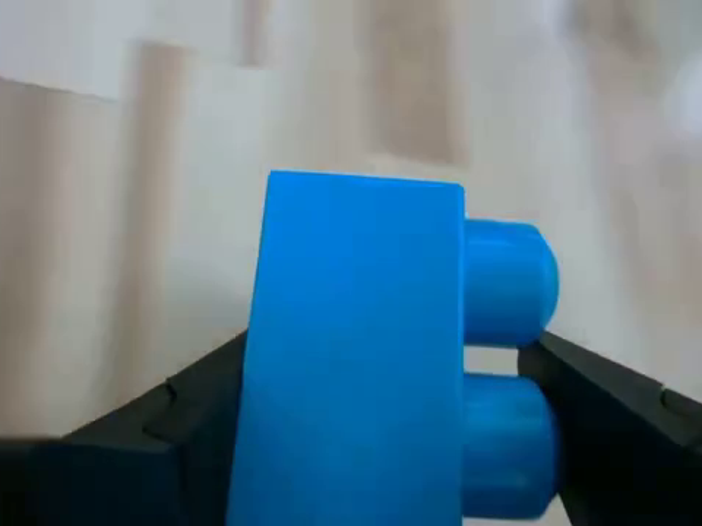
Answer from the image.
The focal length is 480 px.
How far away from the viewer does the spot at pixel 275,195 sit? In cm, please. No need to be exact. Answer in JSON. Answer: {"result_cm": 9}
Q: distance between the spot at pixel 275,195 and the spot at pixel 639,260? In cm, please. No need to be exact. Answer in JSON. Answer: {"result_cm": 22}
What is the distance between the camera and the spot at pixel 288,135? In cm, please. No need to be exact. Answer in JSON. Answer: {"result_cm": 17}
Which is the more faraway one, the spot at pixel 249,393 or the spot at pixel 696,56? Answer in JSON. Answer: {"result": "spot at pixel 696,56"}
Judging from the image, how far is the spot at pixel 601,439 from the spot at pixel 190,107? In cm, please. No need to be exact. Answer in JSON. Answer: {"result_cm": 15}
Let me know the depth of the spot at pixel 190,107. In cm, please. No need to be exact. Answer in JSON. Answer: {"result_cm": 16}
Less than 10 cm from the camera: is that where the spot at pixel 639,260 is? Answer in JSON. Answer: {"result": false}
